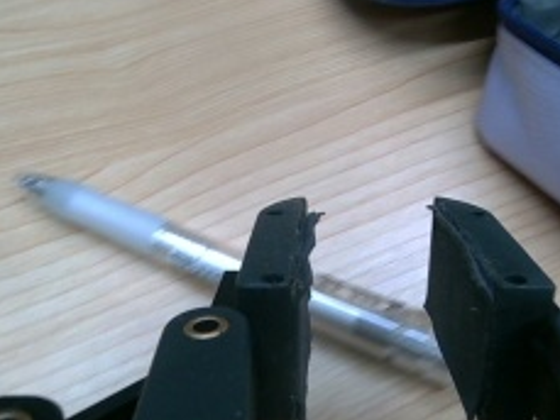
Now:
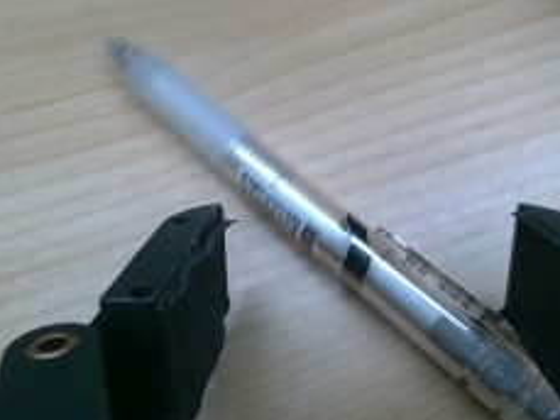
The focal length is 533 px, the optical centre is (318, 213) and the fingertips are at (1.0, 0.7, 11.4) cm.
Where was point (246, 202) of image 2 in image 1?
[179, 278]
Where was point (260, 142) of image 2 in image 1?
[183, 228]
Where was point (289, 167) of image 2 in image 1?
[213, 242]
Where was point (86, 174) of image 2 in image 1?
[29, 270]
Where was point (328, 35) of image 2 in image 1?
[236, 135]
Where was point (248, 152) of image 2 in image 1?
[175, 236]
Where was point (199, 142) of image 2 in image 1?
[123, 237]
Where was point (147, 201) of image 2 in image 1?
[87, 288]
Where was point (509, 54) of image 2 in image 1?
[384, 141]
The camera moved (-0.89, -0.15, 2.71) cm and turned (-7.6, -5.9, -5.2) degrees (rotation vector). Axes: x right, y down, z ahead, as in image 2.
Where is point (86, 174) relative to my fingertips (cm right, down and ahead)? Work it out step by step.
Match in image 1: (29, 270)
Lens distortion: small, but there's too little parallax to triangulate reliably
Depth ≈ 13.1 cm
Right of the camera = (x - centre x) · depth / focal length = (86 - 318) · 13.1 / 533 = -5.7 cm
Down from the camera = (y - centre y) · depth / focal length = (174 - 213) · 13.1 / 533 = -1.0 cm
Offset = (right, down, depth) - fingertips = (-5.7, -1.0, 13.1) - (1.0, 0.7, 11.4) = (-6.7, -1.7, 1.7) cm
Is that point where the fingertips would close? no
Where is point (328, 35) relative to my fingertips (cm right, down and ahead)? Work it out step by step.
Match in image 1: (236, 135)
Lens distortion: small
Without the rotation = (236, 135) rotated by (7.6, 5.9, 5.2) degrees = (301, 57)
Parallax in x = 301 - 328 = -27 px
Pixels from centre = 301 - 318 = -17 px
Depth = (focal length · move right - pixels from centre · move ahead) / parallax = (533 · (-0.89) - (-17) · 2.71) / (-27) = (-474.37 - (-46.07)) / (-27) = -428.3 / (-27) = 15.9 cm
Right of the camera = (x - centre x) · depth / focal length = (328 - 318) · 15.9 / 533 = 0.3 cm
Down from the camera = (y - centre y) · depth / focal length = (35 - 213) · 15.9 / 533 = -5.3 cm
Offset = (right, down, depth) - fingertips = (0.3, -5.3, 15.9) - (1.0, 0.7, 11.4) = (-0.7, -6.0, 4.5) cm
Is that point where the fingertips would close? no
